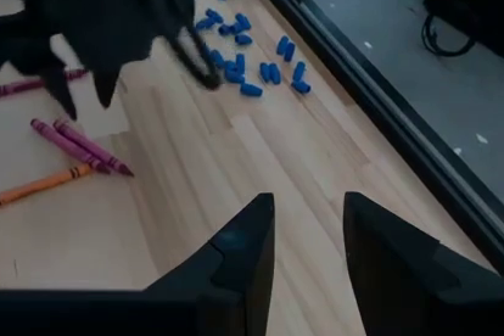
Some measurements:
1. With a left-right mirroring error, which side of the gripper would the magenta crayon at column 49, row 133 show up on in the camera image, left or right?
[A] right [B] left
A
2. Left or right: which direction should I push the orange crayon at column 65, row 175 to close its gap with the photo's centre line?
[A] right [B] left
A
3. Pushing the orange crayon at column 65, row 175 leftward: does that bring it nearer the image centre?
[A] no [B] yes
A
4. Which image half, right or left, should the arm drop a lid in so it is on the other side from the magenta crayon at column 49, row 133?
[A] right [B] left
A
